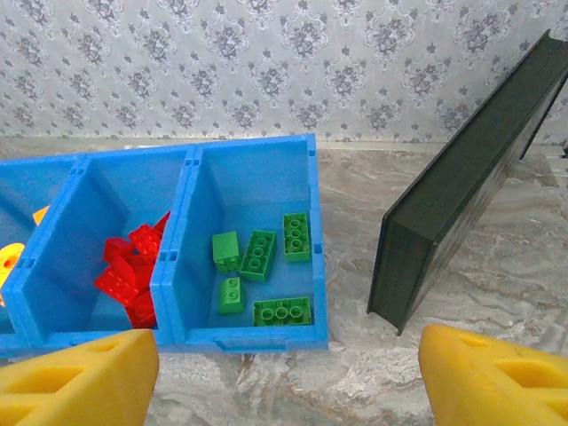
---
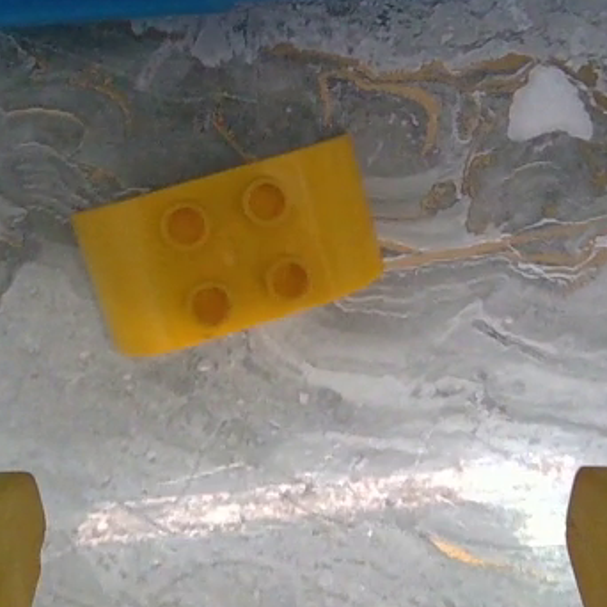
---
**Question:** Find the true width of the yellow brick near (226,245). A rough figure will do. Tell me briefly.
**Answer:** Around 31 mm across.

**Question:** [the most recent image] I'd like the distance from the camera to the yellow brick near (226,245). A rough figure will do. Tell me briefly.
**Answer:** About 137 mm.

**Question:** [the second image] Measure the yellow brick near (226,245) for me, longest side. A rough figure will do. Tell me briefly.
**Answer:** Approximately 59 mm.

